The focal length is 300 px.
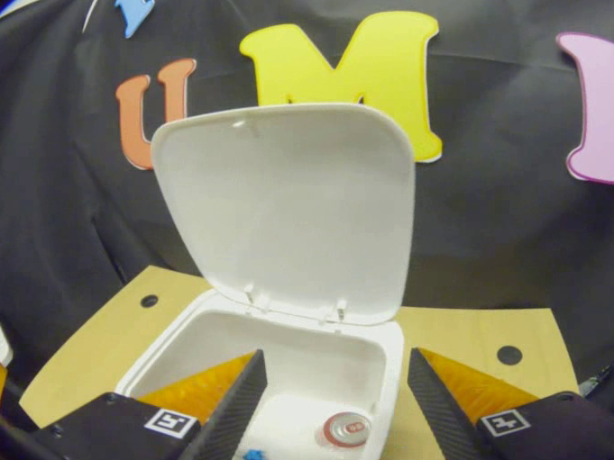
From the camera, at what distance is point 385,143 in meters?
0.13

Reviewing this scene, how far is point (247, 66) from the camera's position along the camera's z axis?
447mm

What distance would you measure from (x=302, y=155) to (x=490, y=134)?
34.9cm

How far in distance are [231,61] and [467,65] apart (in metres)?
0.42

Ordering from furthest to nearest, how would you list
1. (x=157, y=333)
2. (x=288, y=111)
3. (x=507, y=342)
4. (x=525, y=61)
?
(x=157, y=333) > (x=507, y=342) > (x=525, y=61) > (x=288, y=111)

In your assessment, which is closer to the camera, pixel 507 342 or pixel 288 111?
pixel 288 111

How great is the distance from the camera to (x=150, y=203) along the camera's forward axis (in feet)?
2.28

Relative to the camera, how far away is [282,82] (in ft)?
1.43

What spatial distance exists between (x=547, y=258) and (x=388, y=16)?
0.56 m

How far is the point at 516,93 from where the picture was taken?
290 mm

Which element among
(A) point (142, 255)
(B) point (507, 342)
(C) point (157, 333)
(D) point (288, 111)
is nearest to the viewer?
(D) point (288, 111)

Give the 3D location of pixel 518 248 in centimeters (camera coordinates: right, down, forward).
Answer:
(36.8, 3.8, 40.2)

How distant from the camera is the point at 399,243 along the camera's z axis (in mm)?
169

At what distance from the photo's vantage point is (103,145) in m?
0.69

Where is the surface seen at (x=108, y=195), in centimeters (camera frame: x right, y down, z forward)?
(-65.9, -12.6, 77.2)

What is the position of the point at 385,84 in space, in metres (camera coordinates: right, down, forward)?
(0.113, -0.255, 0.374)

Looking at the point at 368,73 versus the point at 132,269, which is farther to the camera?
the point at 132,269

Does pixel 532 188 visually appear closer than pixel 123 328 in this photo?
Yes

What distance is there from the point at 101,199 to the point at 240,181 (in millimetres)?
905

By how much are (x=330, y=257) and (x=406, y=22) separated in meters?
0.42

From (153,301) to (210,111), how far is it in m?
0.54

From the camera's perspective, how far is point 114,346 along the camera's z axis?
50.4 centimetres

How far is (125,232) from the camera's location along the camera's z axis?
2.649 ft
